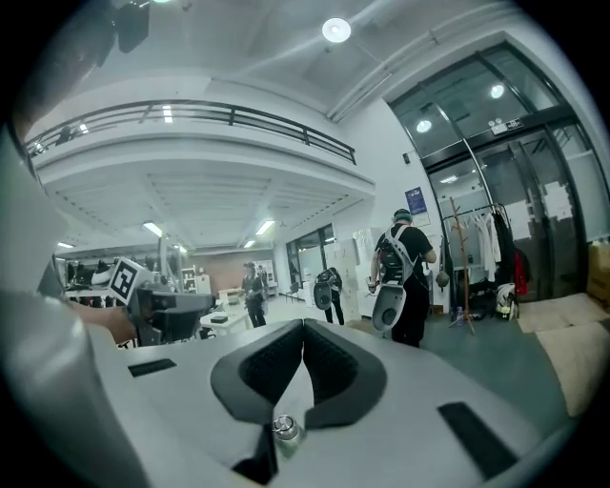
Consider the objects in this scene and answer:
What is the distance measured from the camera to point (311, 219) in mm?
4726

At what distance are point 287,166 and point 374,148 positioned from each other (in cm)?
229.0

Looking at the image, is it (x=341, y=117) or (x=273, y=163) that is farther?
(x=341, y=117)

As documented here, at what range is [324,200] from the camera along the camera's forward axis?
3.41 meters

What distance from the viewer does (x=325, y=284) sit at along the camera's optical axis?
249.1 centimetres

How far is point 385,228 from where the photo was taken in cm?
266.5

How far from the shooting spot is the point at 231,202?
8.931 ft

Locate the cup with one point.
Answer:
(286, 431)

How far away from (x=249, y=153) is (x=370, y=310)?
10.340 ft

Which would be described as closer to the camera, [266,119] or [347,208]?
[266,119]

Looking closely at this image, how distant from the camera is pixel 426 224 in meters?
1.99

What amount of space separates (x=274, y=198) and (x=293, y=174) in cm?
127.6

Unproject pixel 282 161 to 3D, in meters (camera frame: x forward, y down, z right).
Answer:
(1.672, -1.134, -0.284)

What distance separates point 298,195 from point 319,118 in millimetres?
2151

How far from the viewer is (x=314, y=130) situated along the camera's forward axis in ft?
7.80

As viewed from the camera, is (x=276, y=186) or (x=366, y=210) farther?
(x=366, y=210)

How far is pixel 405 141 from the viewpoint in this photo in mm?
2036

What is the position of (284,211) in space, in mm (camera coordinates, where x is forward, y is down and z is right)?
(3761, -1034, -541)
